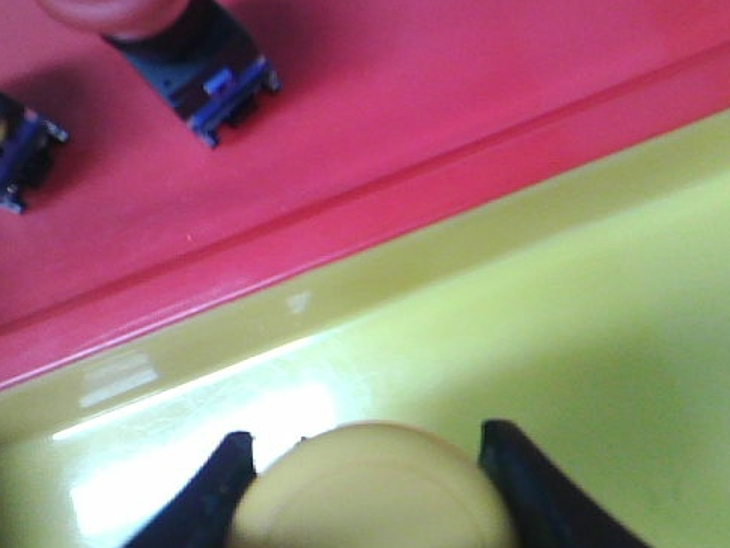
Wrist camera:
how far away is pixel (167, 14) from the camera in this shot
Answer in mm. about 172 millimetres
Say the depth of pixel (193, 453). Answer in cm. about 22.0 centimetres
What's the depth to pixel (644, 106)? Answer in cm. about 19.1 centimetres
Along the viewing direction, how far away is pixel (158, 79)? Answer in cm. about 20.0 centimetres
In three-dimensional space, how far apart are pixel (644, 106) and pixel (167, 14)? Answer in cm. about 12.0 centimetres
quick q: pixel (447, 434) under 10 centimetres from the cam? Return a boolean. false
